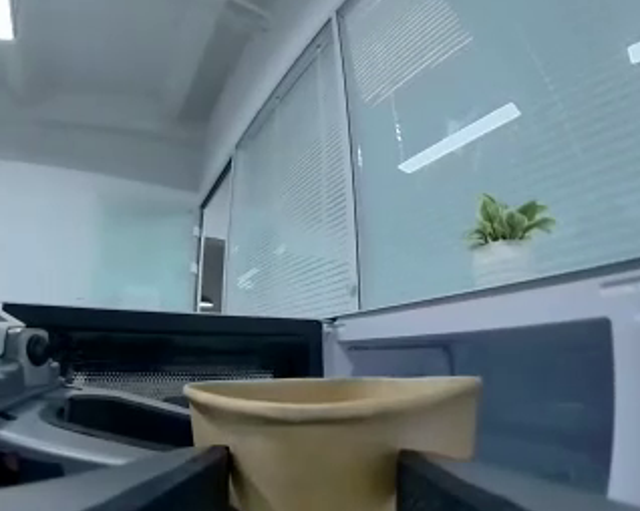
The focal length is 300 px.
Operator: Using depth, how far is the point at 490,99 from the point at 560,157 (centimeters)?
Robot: Around 20.5 centimeters
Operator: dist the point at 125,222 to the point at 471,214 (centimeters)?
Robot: Around 257.5 centimeters
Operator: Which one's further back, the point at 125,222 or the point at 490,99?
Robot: The point at 125,222
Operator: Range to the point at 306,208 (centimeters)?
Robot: Around 108.2 centimeters
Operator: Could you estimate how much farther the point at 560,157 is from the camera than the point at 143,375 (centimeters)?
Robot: Around 17.1 centimeters
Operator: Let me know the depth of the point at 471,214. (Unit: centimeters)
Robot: Around 56.8 centimeters
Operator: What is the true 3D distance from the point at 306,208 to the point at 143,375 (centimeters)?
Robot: Around 87.5 centimeters
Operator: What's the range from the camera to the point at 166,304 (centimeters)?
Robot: Around 226.3 centimeters
